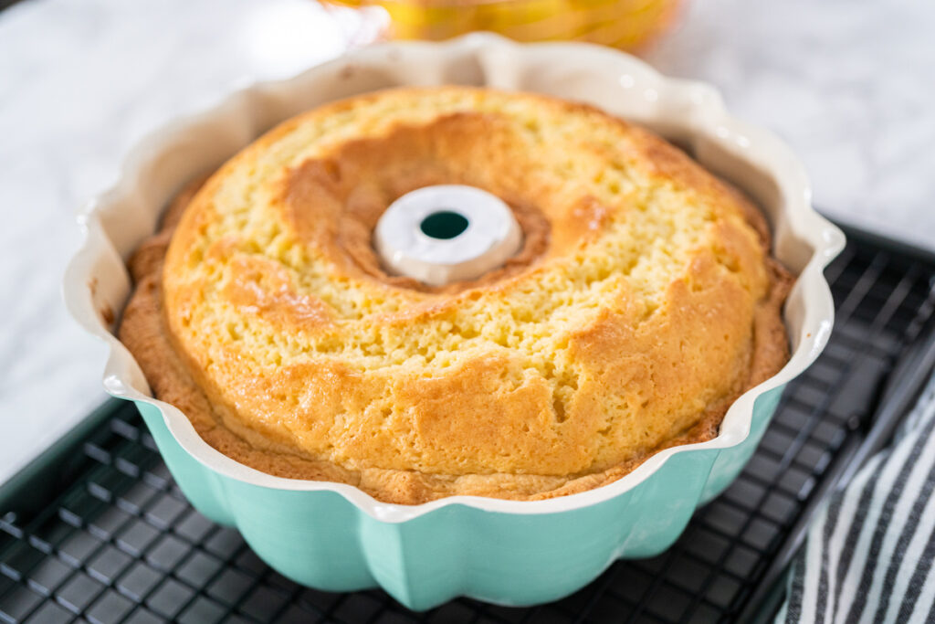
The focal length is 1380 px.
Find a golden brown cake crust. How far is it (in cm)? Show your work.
Location: (461, 354)
Endpoints: (124, 312), (783, 298)
Apparent size = sqrt((783 - 124)**2 + (312 - 298)**2) = 659 px
Real size ~ 22.6 cm
Distance from the camera = focal length * real size / apparent size = 1380 * 22.6 / 659 = 47.3 cm
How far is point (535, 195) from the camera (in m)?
0.527
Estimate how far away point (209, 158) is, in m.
0.571
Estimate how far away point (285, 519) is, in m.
0.431
